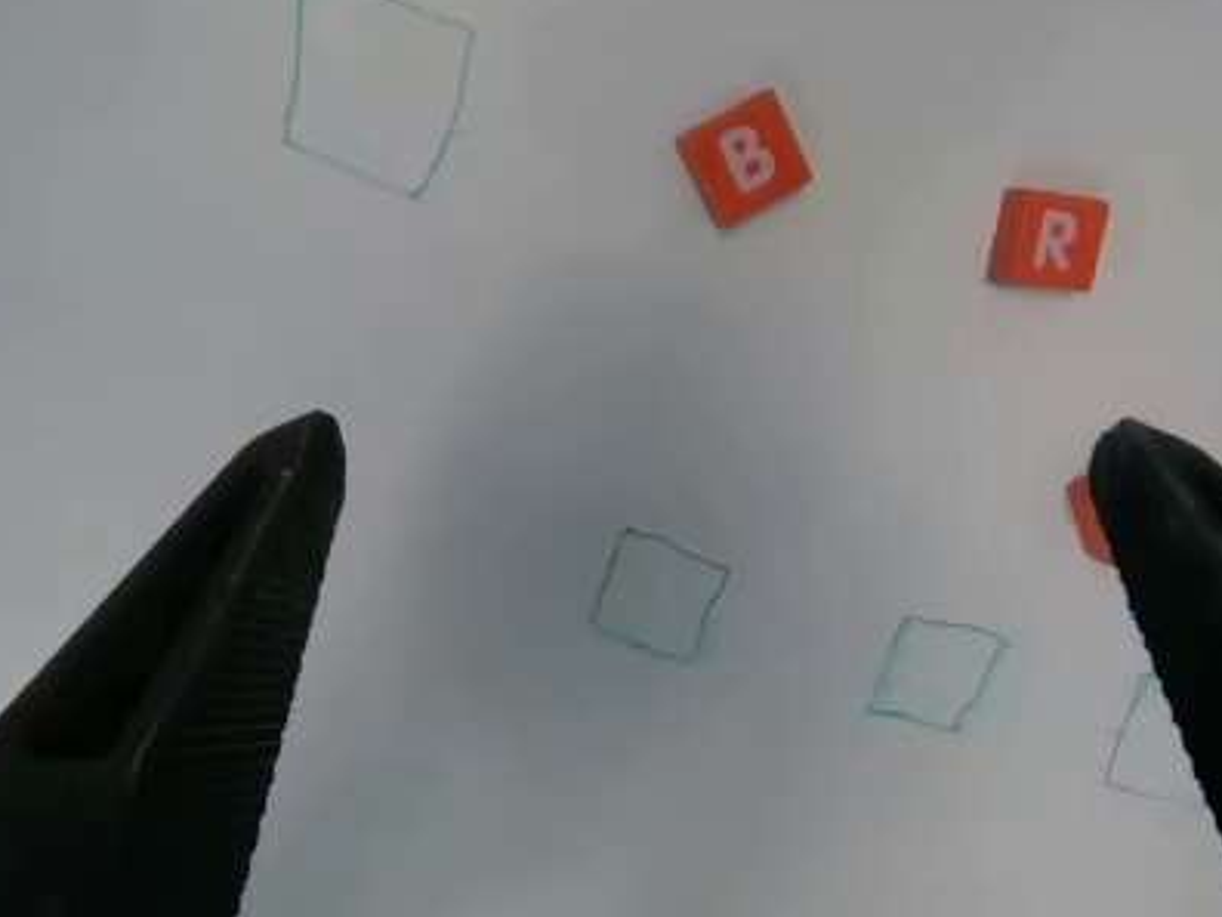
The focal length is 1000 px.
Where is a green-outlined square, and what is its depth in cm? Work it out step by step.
Location: (942, 656)
Endpoints: (920, 724), (955, 625)
Apparent size = sqrt((955 - 920)^2 + (724 - 625)^2) = 105 px
Actual size: about 4.0 cm
Depth = focal length * actual size / apparent size = 1000 * 4.0 / 105 = 38.1 cm
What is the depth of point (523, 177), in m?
0.30
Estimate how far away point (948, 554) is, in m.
0.35
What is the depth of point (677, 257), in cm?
31.1
